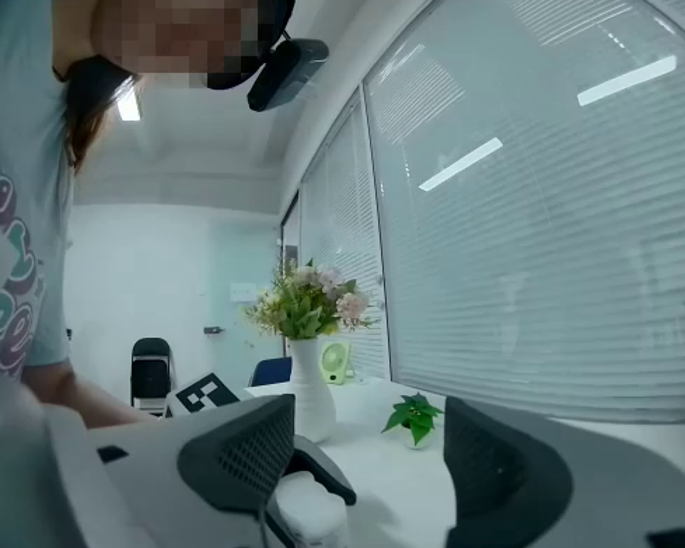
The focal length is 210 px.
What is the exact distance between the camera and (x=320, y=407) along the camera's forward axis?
342mm

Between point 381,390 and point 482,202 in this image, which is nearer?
point 482,202

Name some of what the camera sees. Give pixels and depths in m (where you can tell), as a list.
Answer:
- vase (311,405): 0.337 m
- tub (311,530)

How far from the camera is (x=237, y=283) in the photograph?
230.8 cm

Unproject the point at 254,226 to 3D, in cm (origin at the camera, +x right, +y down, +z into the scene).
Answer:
(-108.8, -59.4, 254.0)

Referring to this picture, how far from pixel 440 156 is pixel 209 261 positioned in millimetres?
2455

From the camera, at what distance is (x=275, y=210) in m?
2.703

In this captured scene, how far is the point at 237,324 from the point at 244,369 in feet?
1.652

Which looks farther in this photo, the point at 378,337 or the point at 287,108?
the point at 287,108

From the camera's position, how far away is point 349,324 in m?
0.354

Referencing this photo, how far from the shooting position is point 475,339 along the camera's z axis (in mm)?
434

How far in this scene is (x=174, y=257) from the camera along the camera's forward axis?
2068mm

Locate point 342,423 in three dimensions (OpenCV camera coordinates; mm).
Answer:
(-6, 327, 399)

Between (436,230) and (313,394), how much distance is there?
0.523m

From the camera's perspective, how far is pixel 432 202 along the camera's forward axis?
0.587 meters

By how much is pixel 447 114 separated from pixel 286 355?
8.266ft

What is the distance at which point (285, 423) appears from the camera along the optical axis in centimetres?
7.6

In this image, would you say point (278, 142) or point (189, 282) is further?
point (278, 142)
